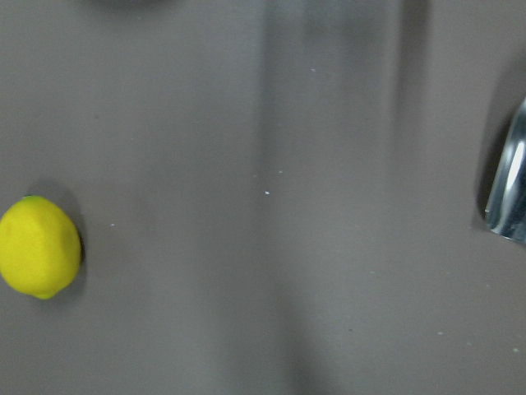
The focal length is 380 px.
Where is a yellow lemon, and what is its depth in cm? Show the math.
Location: (39, 236)
Endpoints: (40, 197), (40, 298)
Size in pixels = 298 - 197 = 101 px
Actual size ≈ 8.9 cm
Distance = focal length × actual size / size in pixels = 380 × 8.9 / 101 = 33.5 cm
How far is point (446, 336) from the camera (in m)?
0.343
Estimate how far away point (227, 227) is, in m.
0.355
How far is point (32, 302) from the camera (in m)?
0.378
